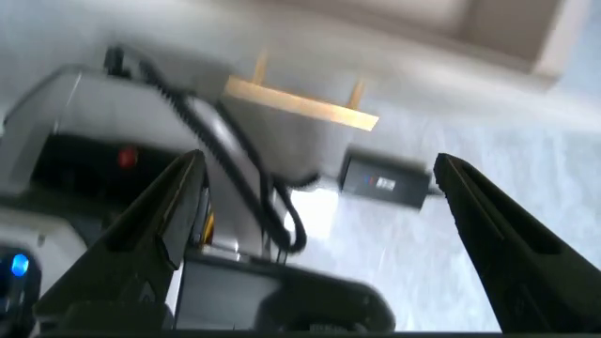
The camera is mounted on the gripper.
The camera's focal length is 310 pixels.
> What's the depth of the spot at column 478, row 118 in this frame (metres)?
0.78 metres
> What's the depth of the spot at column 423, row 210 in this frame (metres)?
0.83 metres
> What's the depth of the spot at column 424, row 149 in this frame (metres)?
0.81 metres
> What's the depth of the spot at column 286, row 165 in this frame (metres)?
0.81 metres
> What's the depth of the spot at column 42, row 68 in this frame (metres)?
0.72 metres
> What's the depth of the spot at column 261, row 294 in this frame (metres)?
0.32 metres
